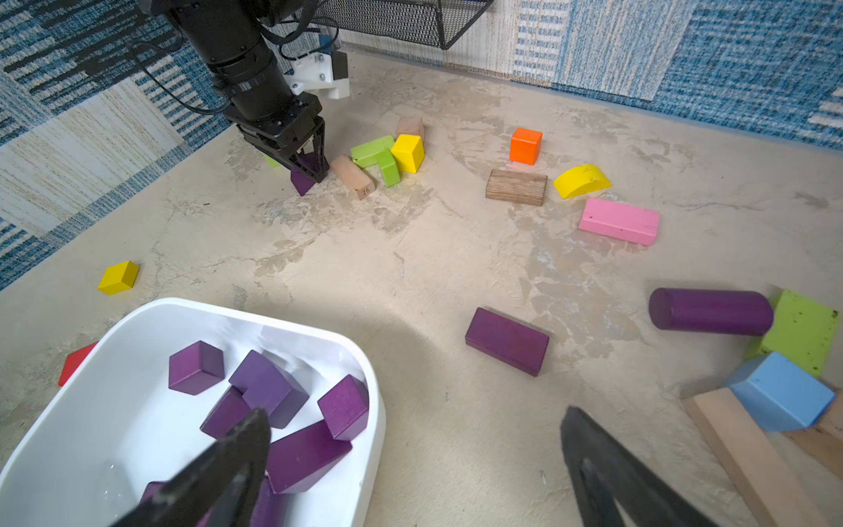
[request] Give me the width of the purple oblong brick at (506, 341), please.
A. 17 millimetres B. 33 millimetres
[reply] B.
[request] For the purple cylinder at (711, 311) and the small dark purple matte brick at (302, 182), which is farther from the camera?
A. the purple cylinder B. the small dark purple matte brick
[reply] B.
